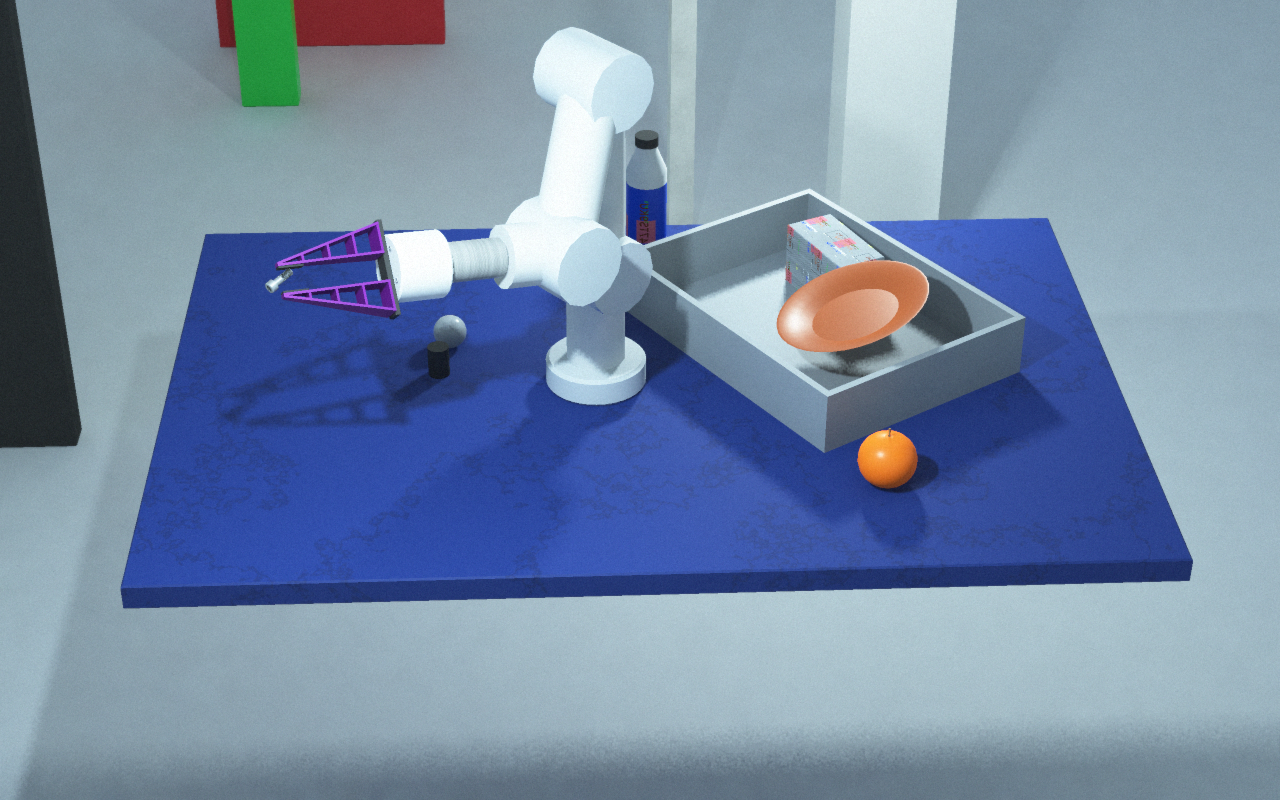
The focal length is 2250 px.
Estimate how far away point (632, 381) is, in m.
2.61
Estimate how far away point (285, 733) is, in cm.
313.8
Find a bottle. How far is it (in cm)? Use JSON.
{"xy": [646, 190], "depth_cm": 286.4}
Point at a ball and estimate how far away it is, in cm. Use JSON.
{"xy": [450, 330], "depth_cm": 269.2}
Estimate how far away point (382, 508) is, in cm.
243.7
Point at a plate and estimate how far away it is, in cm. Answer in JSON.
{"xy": [852, 306], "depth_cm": 266.4}
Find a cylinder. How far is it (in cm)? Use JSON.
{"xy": [438, 359], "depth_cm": 264.4}
